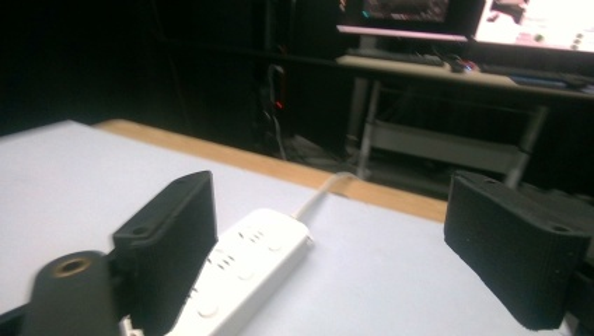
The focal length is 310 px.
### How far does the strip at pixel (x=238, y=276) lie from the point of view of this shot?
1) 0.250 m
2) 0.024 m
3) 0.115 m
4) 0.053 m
1) 0.250 m

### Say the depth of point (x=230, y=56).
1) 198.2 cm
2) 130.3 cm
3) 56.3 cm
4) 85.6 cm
2) 130.3 cm

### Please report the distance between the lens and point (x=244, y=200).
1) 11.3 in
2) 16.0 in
2) 16.0 in

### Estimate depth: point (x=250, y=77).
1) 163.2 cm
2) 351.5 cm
1) 163.2 cm

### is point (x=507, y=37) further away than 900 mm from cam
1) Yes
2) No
1) Yes

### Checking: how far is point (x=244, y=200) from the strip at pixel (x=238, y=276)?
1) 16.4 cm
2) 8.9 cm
1) 16.4 cm

